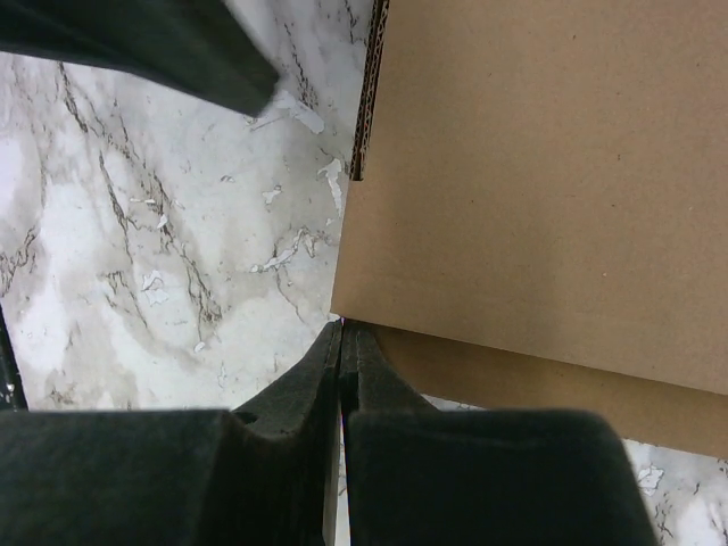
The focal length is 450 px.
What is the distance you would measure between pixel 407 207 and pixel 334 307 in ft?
0.12

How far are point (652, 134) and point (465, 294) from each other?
0.06m

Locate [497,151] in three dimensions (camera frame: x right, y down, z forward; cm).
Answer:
(3.4, -3.2, 11.5)

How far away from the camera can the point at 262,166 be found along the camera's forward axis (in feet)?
0.56

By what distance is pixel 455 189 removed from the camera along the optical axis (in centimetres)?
11.9

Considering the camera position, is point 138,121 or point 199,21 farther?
point 138,121

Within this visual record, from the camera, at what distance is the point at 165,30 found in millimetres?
74

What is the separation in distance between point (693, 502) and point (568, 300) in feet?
0.35

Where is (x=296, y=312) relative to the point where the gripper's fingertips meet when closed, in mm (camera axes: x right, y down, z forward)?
(-21, -3, 30)

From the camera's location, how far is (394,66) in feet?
0.39

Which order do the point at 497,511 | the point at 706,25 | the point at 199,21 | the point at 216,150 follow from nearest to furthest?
the point at 497,511
the point at 199,21
the point at 706,25
the point at 216,150

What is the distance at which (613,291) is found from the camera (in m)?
0.11

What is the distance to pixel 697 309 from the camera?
11.0 centimetres

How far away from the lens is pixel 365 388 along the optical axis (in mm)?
89

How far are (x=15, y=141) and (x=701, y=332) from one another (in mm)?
264

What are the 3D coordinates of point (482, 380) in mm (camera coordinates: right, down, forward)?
(35, 32, 136)

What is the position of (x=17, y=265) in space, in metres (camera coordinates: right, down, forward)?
(-0.163, -0.004, 0.207)

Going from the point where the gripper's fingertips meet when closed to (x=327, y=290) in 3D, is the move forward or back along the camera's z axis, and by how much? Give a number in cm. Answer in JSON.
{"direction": "forward", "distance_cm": 2.5}

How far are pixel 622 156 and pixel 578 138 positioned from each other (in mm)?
11

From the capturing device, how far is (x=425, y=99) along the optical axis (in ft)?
0.39

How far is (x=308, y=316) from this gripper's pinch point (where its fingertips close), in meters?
0.03

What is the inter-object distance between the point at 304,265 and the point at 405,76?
0.08 meters

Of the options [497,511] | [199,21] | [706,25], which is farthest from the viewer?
[706,25]

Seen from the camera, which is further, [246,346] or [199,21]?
[246,346]

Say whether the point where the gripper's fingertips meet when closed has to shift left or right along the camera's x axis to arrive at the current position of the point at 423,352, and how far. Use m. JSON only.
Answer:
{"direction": "right", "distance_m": 0.024}

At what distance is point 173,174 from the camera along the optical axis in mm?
181

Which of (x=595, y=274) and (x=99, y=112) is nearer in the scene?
(x=595, y=274)
